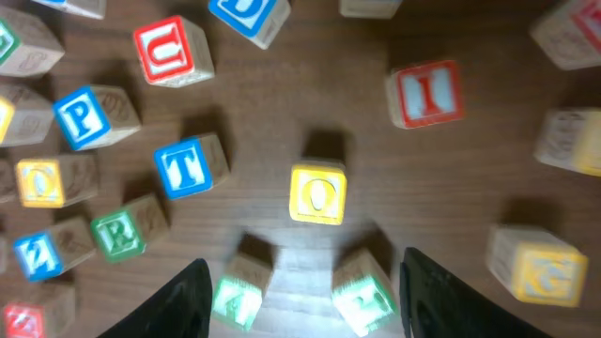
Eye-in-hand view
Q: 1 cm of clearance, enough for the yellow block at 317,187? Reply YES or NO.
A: NO
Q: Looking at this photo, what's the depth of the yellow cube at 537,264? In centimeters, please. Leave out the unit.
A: 16.1
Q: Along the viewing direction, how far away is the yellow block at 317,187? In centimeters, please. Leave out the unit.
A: 16.9
